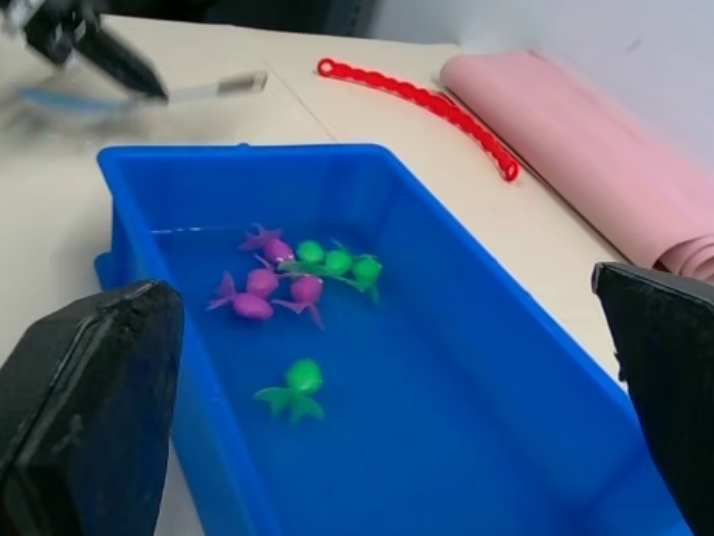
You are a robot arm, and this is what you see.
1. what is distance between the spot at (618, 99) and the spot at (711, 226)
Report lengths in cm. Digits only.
27
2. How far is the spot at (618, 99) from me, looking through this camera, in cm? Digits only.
79
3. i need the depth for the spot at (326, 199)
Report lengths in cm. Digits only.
40
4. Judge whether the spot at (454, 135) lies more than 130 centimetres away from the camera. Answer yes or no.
no
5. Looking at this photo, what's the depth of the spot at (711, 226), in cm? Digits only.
59
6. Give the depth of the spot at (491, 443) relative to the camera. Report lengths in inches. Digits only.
13
